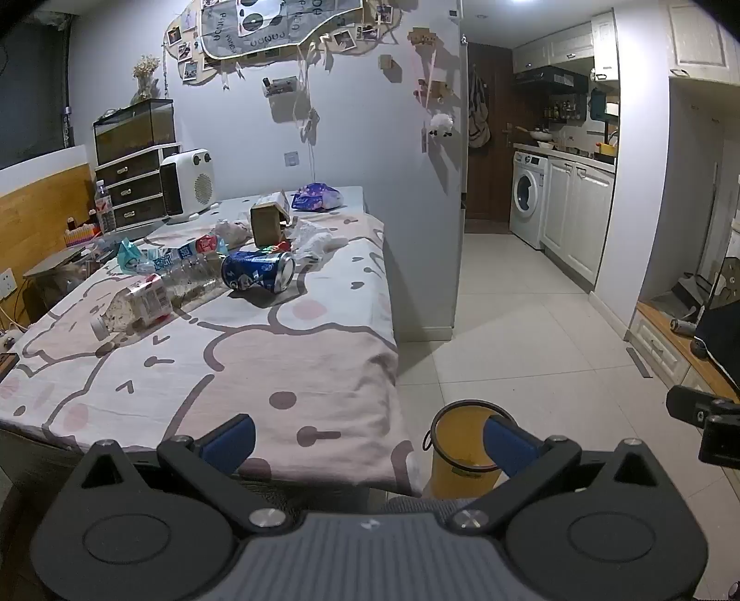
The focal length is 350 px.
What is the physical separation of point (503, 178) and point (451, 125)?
95.18 inches

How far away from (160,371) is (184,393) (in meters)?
0.062

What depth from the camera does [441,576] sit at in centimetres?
4.4

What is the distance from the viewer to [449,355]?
155.6cm

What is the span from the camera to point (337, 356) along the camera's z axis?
1.128ft

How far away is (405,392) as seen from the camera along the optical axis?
53.93 inches

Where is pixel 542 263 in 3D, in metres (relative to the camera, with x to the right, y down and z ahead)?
(1.367, -0.577, 2.429)

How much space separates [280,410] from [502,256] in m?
2.641

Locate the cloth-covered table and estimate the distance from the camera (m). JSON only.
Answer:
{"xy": [287, 370], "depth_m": 0.329}

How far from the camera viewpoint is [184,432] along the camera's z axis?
0.259 m

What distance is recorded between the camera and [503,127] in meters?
2.784

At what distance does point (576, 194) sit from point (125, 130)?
2598mm

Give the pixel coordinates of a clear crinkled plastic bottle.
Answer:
(134, 305)

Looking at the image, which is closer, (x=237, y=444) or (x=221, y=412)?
(x=237, y=444)

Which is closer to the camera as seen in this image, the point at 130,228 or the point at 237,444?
the point at 237,444

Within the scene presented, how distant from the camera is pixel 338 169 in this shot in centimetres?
122.1

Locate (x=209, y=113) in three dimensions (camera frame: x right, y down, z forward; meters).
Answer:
(-0.633, -0.890, 1.052)

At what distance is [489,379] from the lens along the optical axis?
1404mm

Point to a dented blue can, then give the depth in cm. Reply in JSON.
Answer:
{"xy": [257, 273], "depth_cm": 43.7}

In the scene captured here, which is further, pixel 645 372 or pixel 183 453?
pixel 645 372
